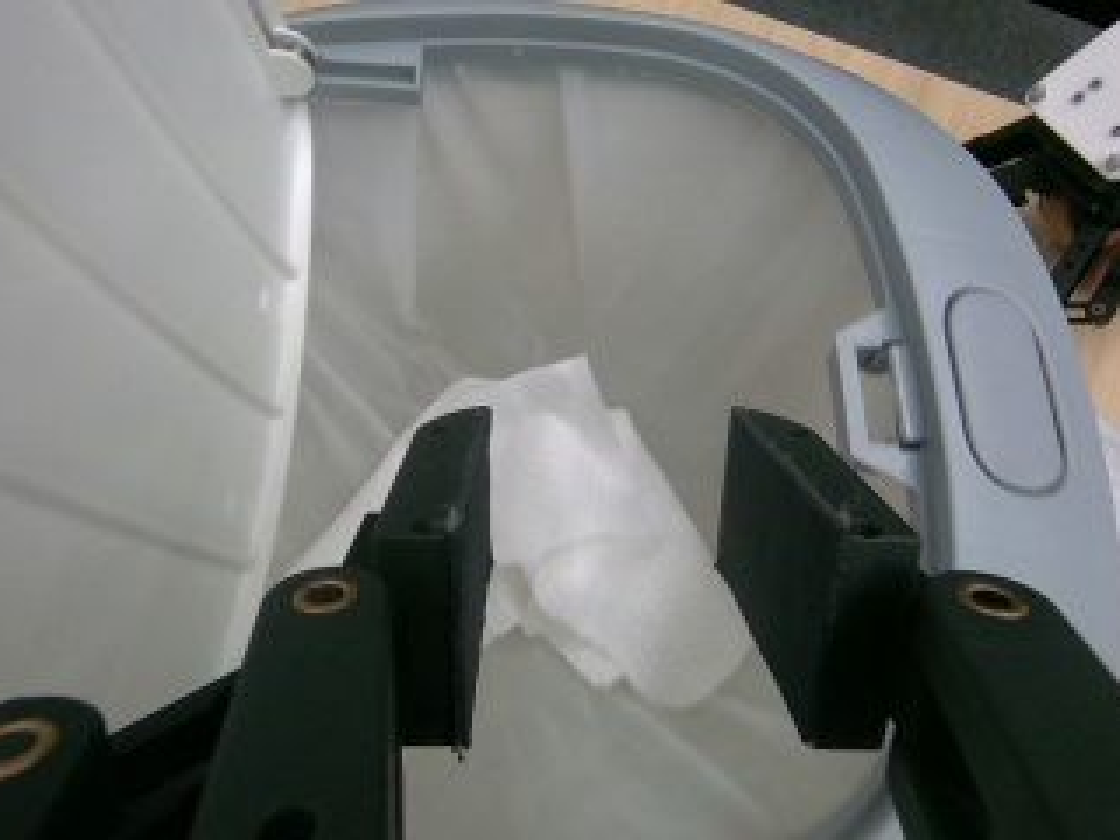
<question>Longest side of the grey oval button — how long?
A: 2.1 centimetres
B: 4.0 centimetres</question>
<answer>B</answer>
<question>How far apart are the white paper towel at (607, 586) and the grey oval button at (1009, 411) in real space, point to point?
A: 14.7 centimetres
B: 10.5 centimetres</question>
<answer>B</answer>
<question>What's the distance to the bin from the camera position?
A: 12.7 centimetres
B: 6.9 centimetres
C: 3.8 centimetres</question>
<answer>A</answer>
<question>From the camera, how far is the grey oval button?
A: 22.6 centimetres
B: 14.0 centimetres</question>
<answer>B</answer>
